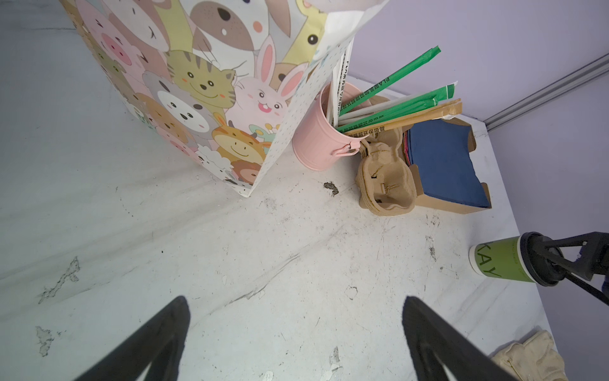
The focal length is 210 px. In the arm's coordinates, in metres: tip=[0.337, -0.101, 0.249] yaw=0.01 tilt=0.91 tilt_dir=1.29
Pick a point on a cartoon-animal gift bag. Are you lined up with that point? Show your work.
Cartoon-animal gift bag: at (219, 70)
Spot straight below the gripper: (237, 292)
Offset right in the image ≈ -0.050 m
Offset up in the image ≈ 0.135 m
Image right, in the arm's axes = (cos(yaw), sin(yaw)) = (cos(0.01), sin(0.01)) = (1.000, 0.010)
Image up, in the arm's axes = (-sin(yaw), cos(yaw)) = (-0.010, 1.000)
Move = offset right · image right + offset up · image up = -0.050 · (1.000, 0.010) + 0.135 · (-0.010, 1.000) = (-0.051, 0.135) m
New position = tip + move = (0.337, -0.101) + (-0.051, 0.135) = (0.286, 0.034) m
Distance to move = √((-0.051)² + 0.135²) = 0.144 m
Lined up (within 0.02 m)? 0.144 ≥ 0.02, so no
